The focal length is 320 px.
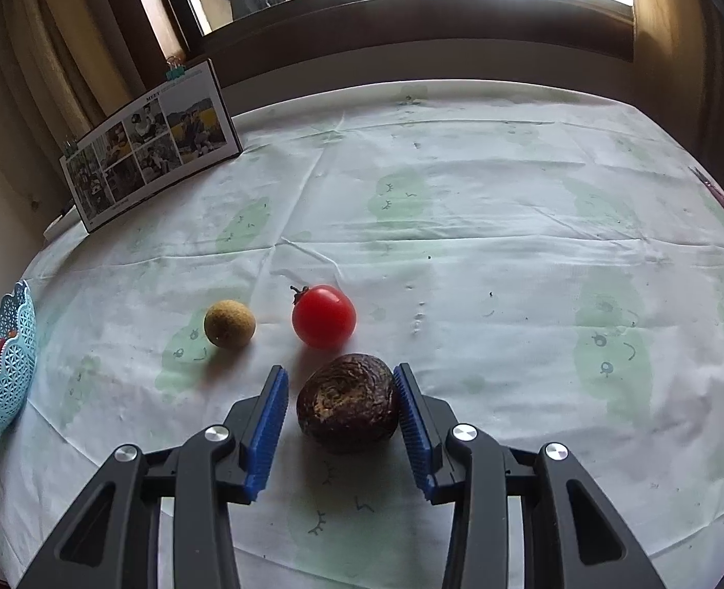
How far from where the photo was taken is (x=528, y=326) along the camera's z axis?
0.436 feet

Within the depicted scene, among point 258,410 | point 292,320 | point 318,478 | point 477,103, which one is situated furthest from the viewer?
point 477,103

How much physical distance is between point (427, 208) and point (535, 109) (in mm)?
252

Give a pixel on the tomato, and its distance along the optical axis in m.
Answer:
(323, 315), 0.136 m

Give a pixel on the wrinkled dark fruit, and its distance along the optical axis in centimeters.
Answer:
(349, 402), 10.1 centimeters

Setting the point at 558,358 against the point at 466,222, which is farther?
the point at 466,222

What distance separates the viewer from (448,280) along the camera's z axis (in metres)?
0.161

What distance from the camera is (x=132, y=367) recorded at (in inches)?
6.49

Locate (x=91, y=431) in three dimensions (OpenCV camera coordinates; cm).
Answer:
(-17.7, 9.3, 13.6)

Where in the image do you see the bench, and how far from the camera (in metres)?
(497, 200), 0.196 metres

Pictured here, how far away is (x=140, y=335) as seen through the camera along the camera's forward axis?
183 millimetres

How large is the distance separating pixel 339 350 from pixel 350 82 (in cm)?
66.4

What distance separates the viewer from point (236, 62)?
1.878ft

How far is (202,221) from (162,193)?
167mm

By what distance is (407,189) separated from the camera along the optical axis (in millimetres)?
221

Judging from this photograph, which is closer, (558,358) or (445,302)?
(558,358)

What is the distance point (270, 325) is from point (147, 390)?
0.296ft

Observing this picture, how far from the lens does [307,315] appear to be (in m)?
0.138

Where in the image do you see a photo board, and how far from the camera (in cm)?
(153, 143), 32.2 cm

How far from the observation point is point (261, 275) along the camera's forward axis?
19.3 cm

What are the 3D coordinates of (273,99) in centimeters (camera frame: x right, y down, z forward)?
(-20.7, -47.0, 63.4)
